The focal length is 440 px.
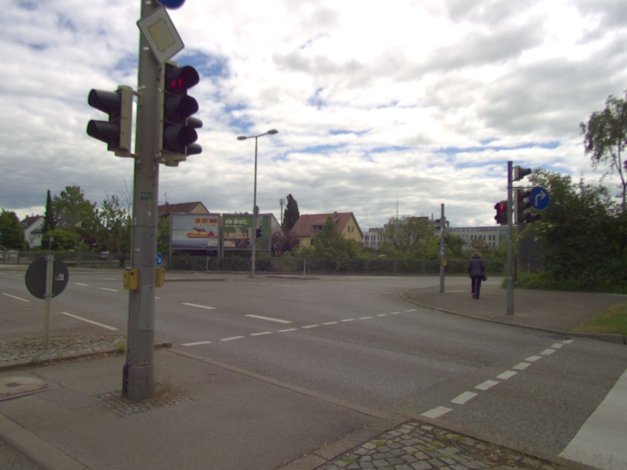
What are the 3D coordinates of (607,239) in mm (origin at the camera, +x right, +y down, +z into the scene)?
(10013, 158, 15938)

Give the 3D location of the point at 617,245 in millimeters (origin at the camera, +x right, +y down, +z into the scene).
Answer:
(10425, 349, 16060)

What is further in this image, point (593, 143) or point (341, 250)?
point (341, 250)

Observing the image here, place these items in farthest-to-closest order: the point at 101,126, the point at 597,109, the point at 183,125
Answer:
the point at 597,109, the point at 183,125, the point at 101,126

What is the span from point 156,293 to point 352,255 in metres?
25.0

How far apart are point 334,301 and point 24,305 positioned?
7.84m

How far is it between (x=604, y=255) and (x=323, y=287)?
386 inches

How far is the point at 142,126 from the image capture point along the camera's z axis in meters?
4.10

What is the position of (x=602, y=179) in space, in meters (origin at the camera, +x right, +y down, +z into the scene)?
(9.71, -1.83, 15.73)

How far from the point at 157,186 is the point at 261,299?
8861 millimetres

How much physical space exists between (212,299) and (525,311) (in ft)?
26.2

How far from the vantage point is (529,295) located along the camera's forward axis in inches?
538

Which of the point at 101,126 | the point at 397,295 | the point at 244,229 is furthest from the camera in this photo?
the point at 244,229

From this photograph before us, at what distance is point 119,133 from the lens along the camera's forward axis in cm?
392

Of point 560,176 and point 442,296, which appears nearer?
point 442,296

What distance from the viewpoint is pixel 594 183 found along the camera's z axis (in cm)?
1595

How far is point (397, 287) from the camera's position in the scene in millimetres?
18449

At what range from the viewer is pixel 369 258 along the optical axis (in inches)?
1428

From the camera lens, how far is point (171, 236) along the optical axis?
110 ft

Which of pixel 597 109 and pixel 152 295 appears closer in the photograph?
pixel 152 295

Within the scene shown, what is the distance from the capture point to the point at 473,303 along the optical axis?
1219cm

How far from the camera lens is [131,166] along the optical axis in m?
4.08

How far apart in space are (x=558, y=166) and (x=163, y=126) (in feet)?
49.0
